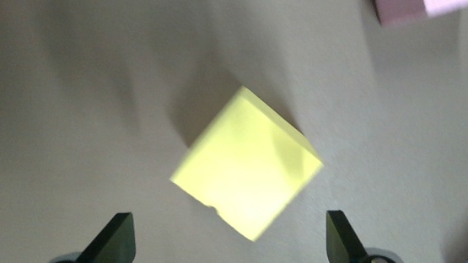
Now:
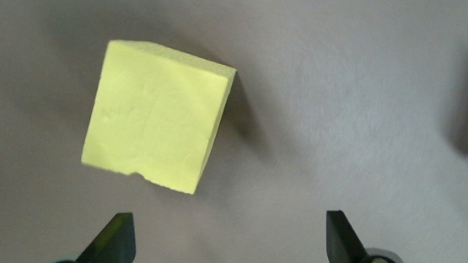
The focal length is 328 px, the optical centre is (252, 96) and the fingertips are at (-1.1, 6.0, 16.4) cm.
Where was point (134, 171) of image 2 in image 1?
[212, 205]
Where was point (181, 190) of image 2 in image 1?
[246, 236]
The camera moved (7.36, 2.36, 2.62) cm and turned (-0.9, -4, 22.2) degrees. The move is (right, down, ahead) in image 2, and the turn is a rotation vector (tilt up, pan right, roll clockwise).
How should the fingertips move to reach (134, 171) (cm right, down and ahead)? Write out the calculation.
Same point in image 1: (212, 205)
Lens distortion: small
Without the rotation = (212, 205) rotated by (0.9, 4, -22.2) degrees = (277, 202)
Parallax in x = 277 - 134 = 143 px
Pixels from centre = 277 - 252 = 25 px
Depth = (focal length × move right - pixels from centre × move ahead) / parallax = (328 × 7.36 - 25 × 2.62) / 143 = (2414.08 - 65.5) / 143 = 2348.58 / 143 = 16.4 cm
Right of the camera = (x - centre x) × depth / focal length = (134 - 252) × 16.4 / 328 = -5.9 cm
Down from the camera = (y - centre y) × depth / focal length = (171 - 96) × 16.4 / 328 = 3.8 cm
From the fingertips = (right, down, depth) - fingertips = (-5.9, 3.8, 16.4) - (-1.1, 6.0, 16.4) = (-4.8, -2.2, 0.0) cm
Would the fingertips close on that exact spot? no
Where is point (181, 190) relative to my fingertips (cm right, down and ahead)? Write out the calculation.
Same point in image 1: (246, 236)
Lens distortion: small
Without the rotation = (246, 236) rotated by (0.9, 4, -22.2) degrees = (321, 219)
Parallax in x = 321 - 181 = 140 px
Pixels from centre = 321 - 252 = 69 px
Depth = (focal length × move right - pixels from centre × move ahead) / parallax = (328 × 7.36 - 69 × 2.62) / 140 = (2414.08 - 180.78) / 140 = 2233.3 / 140 = 16.0 cm
Right of the camera = (x - centre x) × depth / focal length = (181 - 252) × 16.0 / 328 = -3.5 cm
Down from the camera = (y - centre y) × depth / focal length = (190 - 96) × 16.0 / 328 = 4.6 cm
From the fingertips = (right, down, depth) - fingertips = (-3.5, 4.6, 16.0) - (-1.1, 6.0, 16.4) = (-2.4, -1.4, -0.4) cm
Would the fingertips close on that exact spot? maybe
